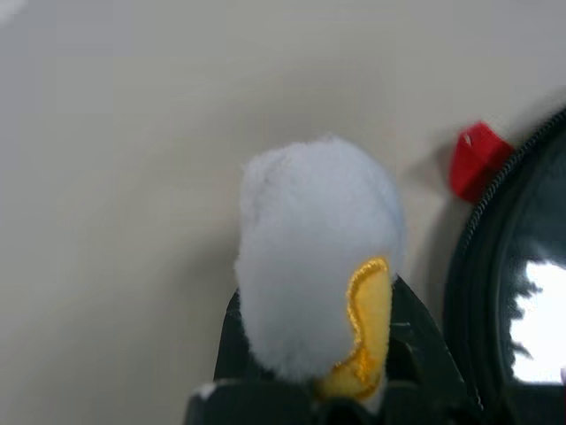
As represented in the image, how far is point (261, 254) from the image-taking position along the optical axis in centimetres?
6.1

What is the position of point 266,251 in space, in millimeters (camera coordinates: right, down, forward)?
(-3, 6, 60)

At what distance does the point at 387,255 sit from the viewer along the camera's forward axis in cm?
6.4

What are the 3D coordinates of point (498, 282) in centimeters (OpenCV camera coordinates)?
(6.5, 2.0, 10.5)

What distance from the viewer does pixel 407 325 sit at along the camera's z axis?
0.218ft

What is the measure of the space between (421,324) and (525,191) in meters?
0.071

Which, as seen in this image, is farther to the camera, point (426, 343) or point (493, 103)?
point (493, 103)

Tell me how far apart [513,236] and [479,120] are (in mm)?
54

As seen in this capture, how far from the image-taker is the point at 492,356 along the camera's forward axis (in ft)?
0.331

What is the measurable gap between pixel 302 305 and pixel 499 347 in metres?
0.078

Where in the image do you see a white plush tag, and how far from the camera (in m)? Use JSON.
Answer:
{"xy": [319, 274], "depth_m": 0.058}

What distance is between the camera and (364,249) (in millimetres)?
60

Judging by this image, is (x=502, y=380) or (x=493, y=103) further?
(x=493, y=103)

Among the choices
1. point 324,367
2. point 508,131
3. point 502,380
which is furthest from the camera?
point 508,131

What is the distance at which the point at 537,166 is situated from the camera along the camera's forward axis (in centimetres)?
11.1

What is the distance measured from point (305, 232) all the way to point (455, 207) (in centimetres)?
9.1

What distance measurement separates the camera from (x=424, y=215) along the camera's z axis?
130 mm

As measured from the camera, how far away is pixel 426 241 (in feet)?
0.413
